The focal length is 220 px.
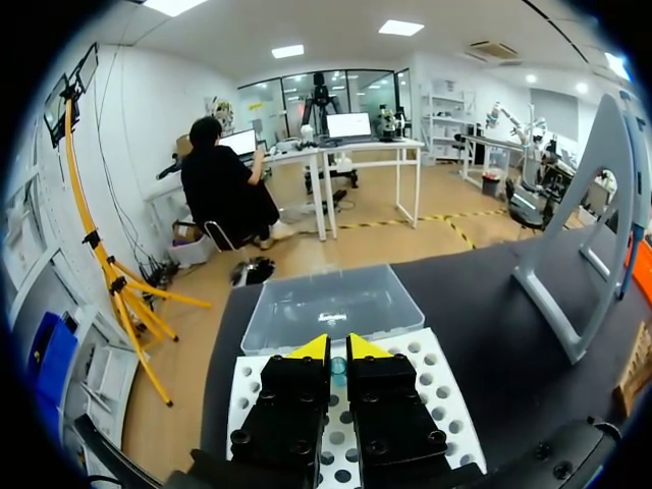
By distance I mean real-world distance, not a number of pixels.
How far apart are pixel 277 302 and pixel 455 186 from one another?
3.16 metres

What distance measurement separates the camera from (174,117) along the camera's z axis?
1772mm

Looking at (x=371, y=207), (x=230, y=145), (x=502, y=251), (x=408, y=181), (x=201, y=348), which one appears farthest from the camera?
(x=408, y=181)

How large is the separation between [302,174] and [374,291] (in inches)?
148.96

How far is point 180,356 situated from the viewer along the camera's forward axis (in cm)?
96.4

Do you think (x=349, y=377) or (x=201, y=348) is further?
(x=201, y=348)

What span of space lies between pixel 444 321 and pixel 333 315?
4.67 inches

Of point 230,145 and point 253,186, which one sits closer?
point 253,186

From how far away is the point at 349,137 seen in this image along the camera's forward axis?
1.58 metres

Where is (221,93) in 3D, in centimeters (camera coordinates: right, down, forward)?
(-233.2, -328.5, 299.0)

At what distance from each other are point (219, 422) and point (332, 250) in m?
1.57

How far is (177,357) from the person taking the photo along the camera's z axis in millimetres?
954

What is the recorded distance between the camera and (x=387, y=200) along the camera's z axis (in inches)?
93.64

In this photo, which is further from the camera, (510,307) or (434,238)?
(434,238)

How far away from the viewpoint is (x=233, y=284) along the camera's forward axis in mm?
1428

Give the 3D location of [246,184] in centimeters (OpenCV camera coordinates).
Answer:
(-52.3, -40.6, 112.7)

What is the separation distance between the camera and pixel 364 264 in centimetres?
150.8

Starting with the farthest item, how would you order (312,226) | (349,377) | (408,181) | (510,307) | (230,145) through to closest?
(408,181) > (312,226) > (230,145) > (510,307) > (349,377)

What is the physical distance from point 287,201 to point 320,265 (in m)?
1.45

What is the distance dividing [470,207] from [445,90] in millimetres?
3081

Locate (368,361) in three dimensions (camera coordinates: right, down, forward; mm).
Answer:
(13, 45, 84)

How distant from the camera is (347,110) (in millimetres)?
4560

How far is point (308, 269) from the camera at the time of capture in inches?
60.13
